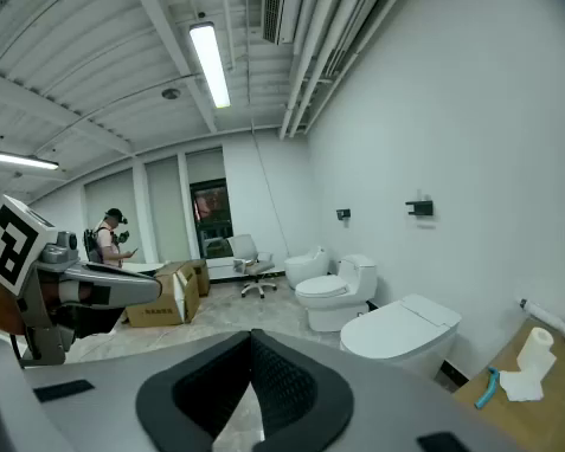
- what's the gap in depth from the spot at (390, 288) to the spot at (119, 205)
In m, please.
- 1.27 m
- Camera-to-spot at (387, 154) range, in m?
- 1.39 m
- Estimate depth: the spot at (206, 88). In m, please.
- 1.91 m
- camera to the spot at (233, 308) distance pls
In m, please.
- 2.10 m
- Now find how far the spot at (197, 244) is from the spot at (119, 205). In m, please.
- 1.93 m
- Please report the distance between the lens and the spot at (197, 244). In m, please.
- 3.05 m
- Is the spot at (196, 290) less than 0.97 m away from where the picture was taken?
- no
